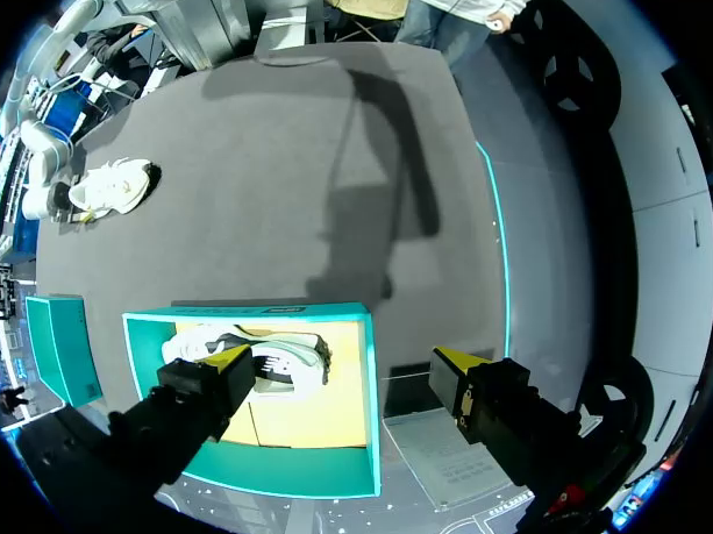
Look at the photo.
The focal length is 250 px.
Operator: How far away does pixel column 375, row 297 sit from the point where this was shot?
A: 18.7 centimeters
B: 8.7 centimeters
C: 87.5 centimeters
D: 40.5 centimeters
Robot: D: 40.5 centimeters
Operator: How far away does pixel column 558, row 203 sit from the point where this was shot?
A: 247.7 centimeters
B: 900.6 centimeters
C: 472.3 centimeters
D: 129.9 centimeters
Robot: D: 129.9 centimeters
Operator: How far away does pixel column 435, row 205 sit from the point where this was shot?
A: 24.7 centimeters
B: 42.0 centimeters
C: 71.4 centimeters
D: 121.5 centimeters
Robot: B: 42.0 centimeters
Operator: How far away does pixel column 279, row 135 sit from the point where this was shot?
A: 21.8 centimeters
B: 40.6 centimeters
Robot: B: 40.6 centimeters
Operator: How far away does pixel column 408, row 306 sit from the point where this was shot?
A: 8.5 centimeters
B: 18.6 centimeters
C: 40.8 centimeters
D: 3.9 centimeters
Robot: C: 40.8 centimeters
Operator: How far away does pixel column 520, row 183 sit from the point where this was shot?
A: 1223.7 centimeters
B: 129.1 centimeters
C: 578.2 centimeters
D: 273.2 centimeters
Robot: B: 129.1 centimeters
Operator: What distance separates pixel column 266, row 260 from the camera?
A: 39.5 centimeters
B: 23.1 centimeters
Robot: A: 39.5 centimeters
